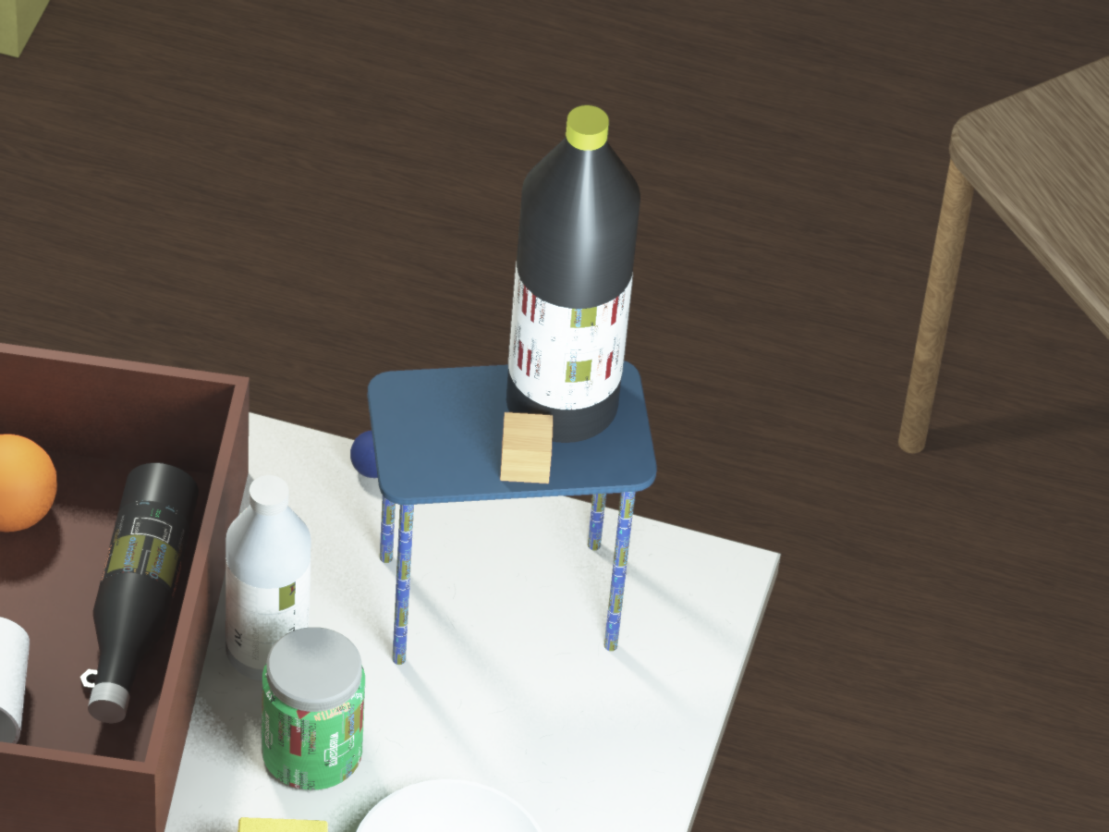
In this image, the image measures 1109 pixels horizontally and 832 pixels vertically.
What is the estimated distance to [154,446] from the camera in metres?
3.558

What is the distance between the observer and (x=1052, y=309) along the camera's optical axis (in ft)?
15.223

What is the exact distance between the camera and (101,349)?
4523 mm

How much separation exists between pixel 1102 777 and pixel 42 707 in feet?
4.138

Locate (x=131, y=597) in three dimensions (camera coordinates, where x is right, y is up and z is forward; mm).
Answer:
(-334, -144, 3412)

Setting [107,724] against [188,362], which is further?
[188,362]

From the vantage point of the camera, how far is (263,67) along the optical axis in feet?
15.773

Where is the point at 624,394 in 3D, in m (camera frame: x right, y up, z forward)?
(0.055, 0.017, 3.373)

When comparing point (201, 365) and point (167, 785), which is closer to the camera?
point (167, 785)

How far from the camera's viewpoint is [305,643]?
332.3 cm

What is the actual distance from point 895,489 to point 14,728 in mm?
1353

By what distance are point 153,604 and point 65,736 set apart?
4.94 inches

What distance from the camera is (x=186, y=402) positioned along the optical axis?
3.511m

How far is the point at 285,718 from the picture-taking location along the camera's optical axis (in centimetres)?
330.9

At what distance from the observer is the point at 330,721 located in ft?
10.847

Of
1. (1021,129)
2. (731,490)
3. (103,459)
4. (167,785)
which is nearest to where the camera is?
(167,785)

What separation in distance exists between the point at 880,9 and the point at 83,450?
5.338 ft
